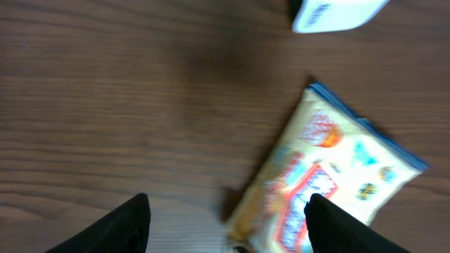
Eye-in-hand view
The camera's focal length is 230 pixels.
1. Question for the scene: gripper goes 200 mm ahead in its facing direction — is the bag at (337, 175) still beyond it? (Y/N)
N
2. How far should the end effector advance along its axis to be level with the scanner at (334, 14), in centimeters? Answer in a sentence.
The fingertips would draw even with the scanner at (334, 14) after a forward move of 16.3 cm.
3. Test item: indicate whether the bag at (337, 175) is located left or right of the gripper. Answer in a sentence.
In the photo, the bag at (337, 175) is found to the right of the gripper.
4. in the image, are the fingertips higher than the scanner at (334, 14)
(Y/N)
N.
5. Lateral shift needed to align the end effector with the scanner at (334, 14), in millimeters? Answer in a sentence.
The side offset from the fingertips to the scanner at (334, 14) works out to 100 mm to the right.
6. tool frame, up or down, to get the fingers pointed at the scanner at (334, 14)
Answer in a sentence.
In the gripper's frame, pointing straight at the scanner at (334, 14) requires the gripper to move up.
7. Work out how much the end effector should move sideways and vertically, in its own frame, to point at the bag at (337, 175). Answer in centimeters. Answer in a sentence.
The alignment correction needed for the bag at (337, 175) in the gripper's own frame is 10.6 cm to the right and 6.3 cm down.
